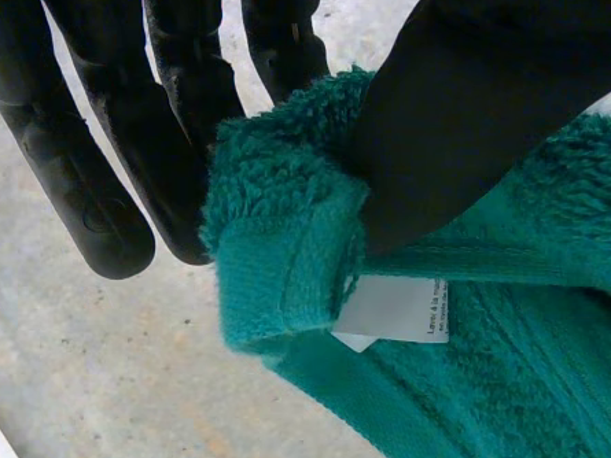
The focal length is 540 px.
Seen from the camera, the spot at pixel (x=153, y=321) lies at a depth of 0.733 m.
In camera coordinates, the spot at pixel (x=59, y=285) has a depth of 0.772 m.
The distance separating the spot at pixel (x=265, y=434) and the spot at pixel (x=153, y=321) is roughly 0.220 m.
The depth at the spot at pixel (x=312, y=402) is 0.668 m.
From the look of it, the spot at pixel (x=70, y=450) is 0.684 m from the camera.
